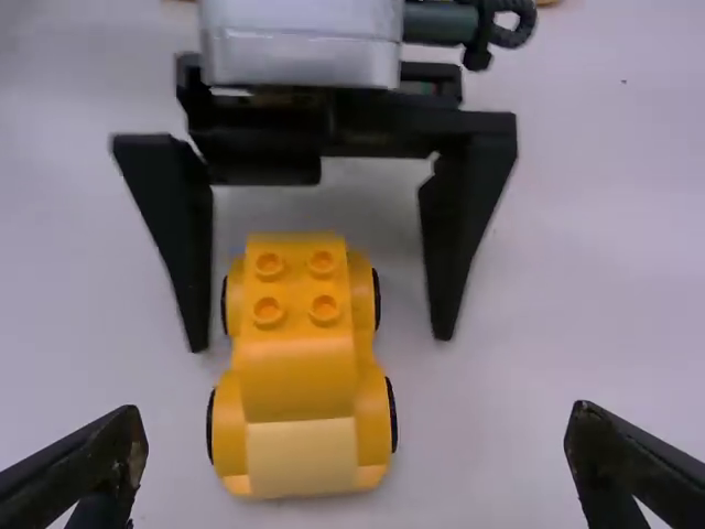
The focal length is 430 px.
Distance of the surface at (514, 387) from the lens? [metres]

about 0.175 metres

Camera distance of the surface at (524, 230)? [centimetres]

about 22.6 centimetres

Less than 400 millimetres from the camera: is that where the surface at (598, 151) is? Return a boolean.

true

